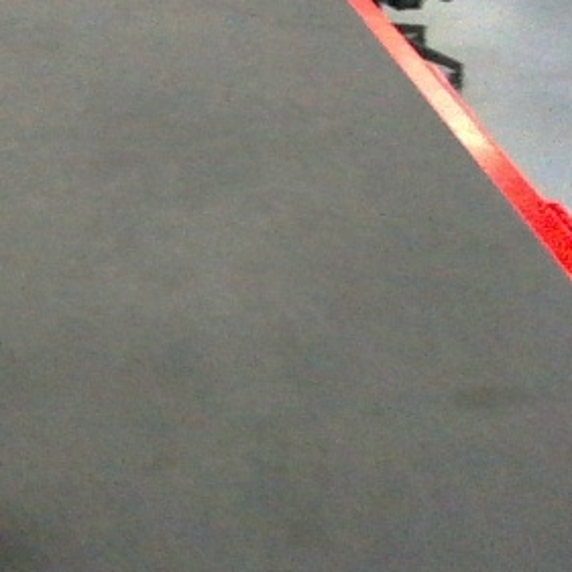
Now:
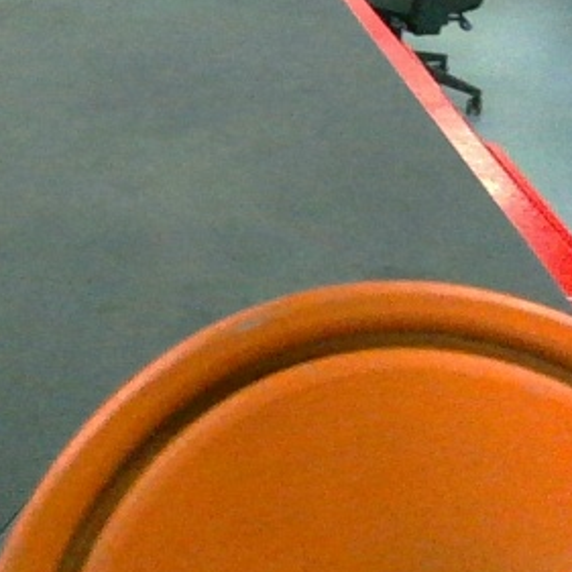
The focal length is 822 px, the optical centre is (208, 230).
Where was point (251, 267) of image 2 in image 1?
[323, 393]
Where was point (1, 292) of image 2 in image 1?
[36, 446]
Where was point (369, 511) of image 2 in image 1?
out of view
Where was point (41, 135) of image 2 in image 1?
[51, 206]
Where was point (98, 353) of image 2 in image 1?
[166, 537]
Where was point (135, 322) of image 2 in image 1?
[202, 486]
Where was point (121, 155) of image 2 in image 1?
[146, 232]
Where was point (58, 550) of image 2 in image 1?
out of view
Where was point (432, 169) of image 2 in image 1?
[498, 240]
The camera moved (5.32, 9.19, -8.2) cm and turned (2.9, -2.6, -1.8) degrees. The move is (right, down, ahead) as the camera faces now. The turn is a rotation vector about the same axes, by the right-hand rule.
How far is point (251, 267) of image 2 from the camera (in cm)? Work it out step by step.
In image 1: (323, 393)
Lens distortion: small
With the camera's turn undone = (323, 393) rotated by (-2.9, 2.6, 1.8) degrees = (357, 442)
Shift in y = 442 − 267 = 175 px
Pixels from centre = 442 − 230 = 212 px
Depth = (focal length × move down − pixels from centre × move ahead) / shift = (822 × 9.19 − 212 × (-8.2)) / 175 = (7554.18 − (-1738.4)) / 175 = 9292.58 / 175 = 53.1 cm
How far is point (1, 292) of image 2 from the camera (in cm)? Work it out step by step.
In image 1: (36, 446)
Lens distortion: small
With the camera's turn undone = (36, 446) rotated by (-2.9, 2.6, 1.8) degrees = (65, 484)
Shift in y = 484 − 292 = 192 px
Pixels from centre = 484 − 230 = 254 px
Depth = (focal length × move down − pixels from centre × move ahead) / shift = (822 × 9.19 − 254 × (-8.2)) / 192 = (7554.18 − (-2082.8)) / 192 = 9636.98 / 192 = 50.2 cm
